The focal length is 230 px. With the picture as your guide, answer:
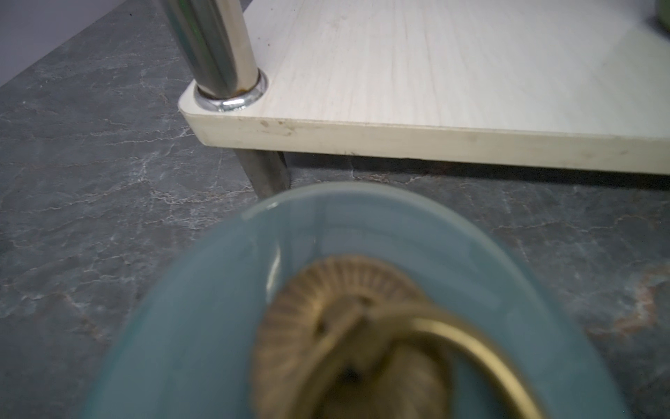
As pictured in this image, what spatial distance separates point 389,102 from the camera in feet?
0.308

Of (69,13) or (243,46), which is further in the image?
(69,13)

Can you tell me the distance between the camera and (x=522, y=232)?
0.133 meters

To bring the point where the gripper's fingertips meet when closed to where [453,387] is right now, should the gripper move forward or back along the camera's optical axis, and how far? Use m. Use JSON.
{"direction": "back", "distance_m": 0.024}

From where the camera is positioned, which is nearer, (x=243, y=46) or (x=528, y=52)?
(x=243, y=46)

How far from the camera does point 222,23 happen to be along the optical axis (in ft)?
0.259

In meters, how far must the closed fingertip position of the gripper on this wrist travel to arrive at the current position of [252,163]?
0.089

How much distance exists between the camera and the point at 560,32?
119mm

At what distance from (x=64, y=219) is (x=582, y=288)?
0.295 meters

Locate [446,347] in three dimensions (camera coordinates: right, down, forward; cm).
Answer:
(3.5, 4.3, 7.6)

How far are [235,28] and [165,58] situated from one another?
0.239m

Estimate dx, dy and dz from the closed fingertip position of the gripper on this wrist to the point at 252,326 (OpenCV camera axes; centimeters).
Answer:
(-3.5, -0.4, 0.2)

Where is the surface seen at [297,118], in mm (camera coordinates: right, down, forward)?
(-16, -32, 90)

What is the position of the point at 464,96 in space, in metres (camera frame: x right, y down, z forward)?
(0.051, -0.042, 0.095)

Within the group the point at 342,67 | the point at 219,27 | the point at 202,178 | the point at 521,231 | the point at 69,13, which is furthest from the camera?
the point at 69,13

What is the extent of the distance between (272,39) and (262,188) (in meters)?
0.075

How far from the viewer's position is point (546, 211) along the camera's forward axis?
139mm

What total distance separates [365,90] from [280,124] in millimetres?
38

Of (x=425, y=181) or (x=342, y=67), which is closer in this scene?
(x=342, y=67)

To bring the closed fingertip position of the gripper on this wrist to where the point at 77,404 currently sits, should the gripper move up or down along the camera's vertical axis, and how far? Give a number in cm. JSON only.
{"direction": "down", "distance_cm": 2.7}

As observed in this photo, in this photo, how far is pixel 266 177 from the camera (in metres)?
0.134

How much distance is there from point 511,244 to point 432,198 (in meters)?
0.047

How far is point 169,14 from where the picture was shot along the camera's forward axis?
0.075 metres

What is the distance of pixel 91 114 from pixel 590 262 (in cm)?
36.8

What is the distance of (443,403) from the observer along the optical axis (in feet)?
0.249

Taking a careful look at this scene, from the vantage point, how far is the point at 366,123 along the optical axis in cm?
8.8

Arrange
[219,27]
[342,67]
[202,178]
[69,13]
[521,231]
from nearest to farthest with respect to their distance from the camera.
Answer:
[219,27] → [342,67] → [521,231] → [202,178] → [69,13]
